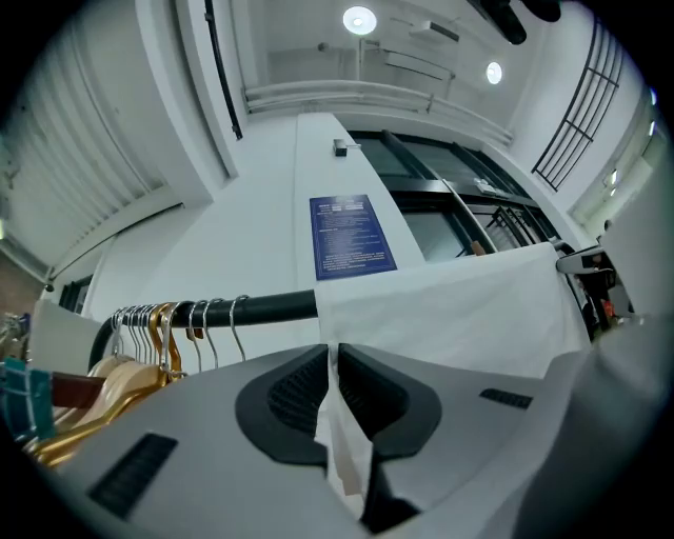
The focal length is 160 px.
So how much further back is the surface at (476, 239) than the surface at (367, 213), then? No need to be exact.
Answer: Relative to the surface at (367, 213), the surface at (476, 239) is further back by 409 millimetres.
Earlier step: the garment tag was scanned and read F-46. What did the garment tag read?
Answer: F-46
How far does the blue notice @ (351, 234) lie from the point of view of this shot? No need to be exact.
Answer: From the viewpoint of this photo, the blue notice @ (351, 234) is 646 millimetres away.
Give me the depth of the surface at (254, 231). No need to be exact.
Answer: The surface at (254, 231) has a depth from the camera of 666 millimetres.
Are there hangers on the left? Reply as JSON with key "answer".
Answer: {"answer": "yes"}
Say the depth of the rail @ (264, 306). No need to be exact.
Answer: Measured from the camera, the rail @ (264, 306) is 124 millimetres away.
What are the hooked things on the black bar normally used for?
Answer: Hanging clothes
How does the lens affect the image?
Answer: It is a wide fisheye view with curved lines and dark corners.
